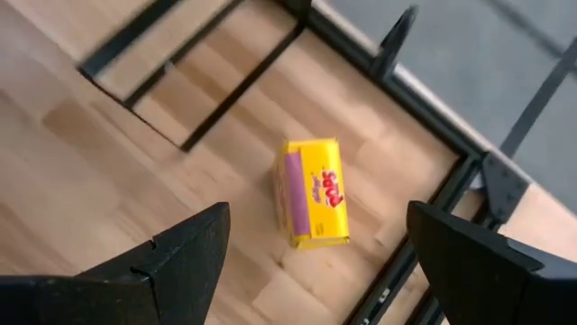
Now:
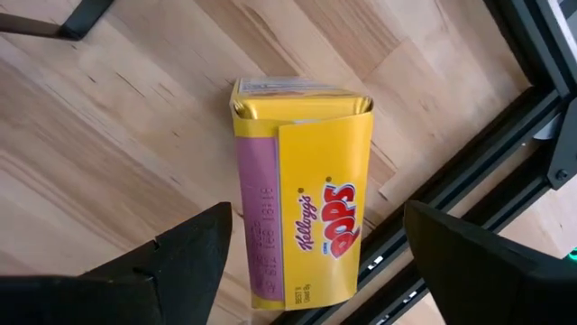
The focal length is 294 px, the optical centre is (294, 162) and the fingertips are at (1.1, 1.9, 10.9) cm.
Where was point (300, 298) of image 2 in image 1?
[319, 231]
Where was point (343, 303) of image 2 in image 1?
out of view
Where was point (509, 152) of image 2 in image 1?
[456, 198]
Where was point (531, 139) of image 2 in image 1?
[469, 189]
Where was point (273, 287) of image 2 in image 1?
[304, 225]
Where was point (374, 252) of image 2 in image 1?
[380, 285]
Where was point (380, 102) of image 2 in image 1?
[361, 175]
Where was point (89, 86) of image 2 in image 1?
[186, 178]
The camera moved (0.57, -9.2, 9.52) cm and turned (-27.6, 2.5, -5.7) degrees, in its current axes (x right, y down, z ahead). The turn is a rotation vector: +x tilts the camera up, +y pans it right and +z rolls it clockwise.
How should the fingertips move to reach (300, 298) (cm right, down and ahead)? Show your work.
In image 1: (319, 231)
Lens distortion: small
Without the rotation = (319, 231) rotated by (27.6, -2.5, 5.7) degrees = (306, 88)
Shift in y = 88 - 298 = -210 px
Pixels from centre = 88 - 162 = -74 px
Depth = (focal length * move down - pixels from centre * move ahead) / shift = (294 * (-9.2) - (-74) * 9.52) / (-210) = (-2704.8 - (-704.48)) / (-210) = -2000.32 / (-210) = 9.5 cm
Right of the camera = (x - centre x) * depth / focal length = (300 - 294) * 9.5 / 294 = 0.2 cm
Down from the camera = (y - centre y) * depth / focal length = (298 - 162) * 9.5 / 294 = 4.4 cm
From the fingertips = (right, down, depth) - fingertips = (0.2, 4.4, 9.5) - (1.1, 1.9, 10.9) = (-0.9, 2.5, -1.4) cm
Would the fingertips close on that exact spot? no
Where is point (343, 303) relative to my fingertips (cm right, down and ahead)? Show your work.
In image 1: out of view, so can't triangulate
Depth ~ 25.7 cm
Right of the camera = (x - centre x) * depth / focal length = (343 - 294) * 25.7 / 294 = 4.3 cm
Down from the camera = (y - centre y) * depth / focal length = (303 - 162) * 25.7 / 294 = 12.3 cm
From the fingertips = (right, down, depth) - fingertips = (4.3, 12.3, 25.7) - (1.1, 1.9, 10.9) = (3.2, 10.4, 14.8) cm
Would the fingertips close on that exact spot? no
